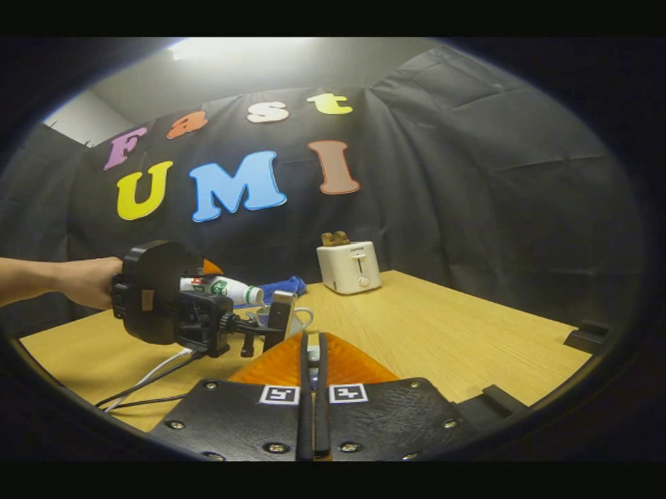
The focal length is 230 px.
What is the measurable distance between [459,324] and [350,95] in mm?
1112

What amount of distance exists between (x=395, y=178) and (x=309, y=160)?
13.25 inches

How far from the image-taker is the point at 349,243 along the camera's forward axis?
644 mm

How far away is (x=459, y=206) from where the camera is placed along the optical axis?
63.0 centimetres

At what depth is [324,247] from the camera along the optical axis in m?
0.672

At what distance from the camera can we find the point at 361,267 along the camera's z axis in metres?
0.569

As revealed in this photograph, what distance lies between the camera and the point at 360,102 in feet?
2.680

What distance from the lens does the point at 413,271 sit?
2.550ft

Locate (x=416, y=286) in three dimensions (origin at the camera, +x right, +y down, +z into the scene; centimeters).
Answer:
(22.5, 10.8, 54.5)

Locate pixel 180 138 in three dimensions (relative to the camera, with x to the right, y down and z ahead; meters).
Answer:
(-0.673, -0.601, 0.704)

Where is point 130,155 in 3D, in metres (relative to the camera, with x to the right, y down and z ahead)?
(-0.974, -0.564, 0.631)

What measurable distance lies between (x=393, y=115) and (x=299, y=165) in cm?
49.8

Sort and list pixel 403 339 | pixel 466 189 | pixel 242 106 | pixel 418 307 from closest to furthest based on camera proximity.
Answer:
pixel 403 339 → pixel 418 307 → pixel 466 189 → pixel 242 106

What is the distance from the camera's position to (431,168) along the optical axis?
684mm

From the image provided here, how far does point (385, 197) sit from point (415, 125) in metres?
0.376

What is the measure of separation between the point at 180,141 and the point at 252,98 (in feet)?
1.374

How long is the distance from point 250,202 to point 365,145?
1.749 feet

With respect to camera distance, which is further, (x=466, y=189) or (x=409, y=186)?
(x=409, y=186)

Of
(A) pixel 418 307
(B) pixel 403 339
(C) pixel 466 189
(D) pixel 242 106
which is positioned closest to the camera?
(B) pixel 403 339

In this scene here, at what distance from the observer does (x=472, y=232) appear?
1.986 ft

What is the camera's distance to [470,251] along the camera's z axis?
0.618 metres

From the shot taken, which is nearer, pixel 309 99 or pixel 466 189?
pixel 466 189

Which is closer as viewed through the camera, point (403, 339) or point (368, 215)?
point (403, 339)
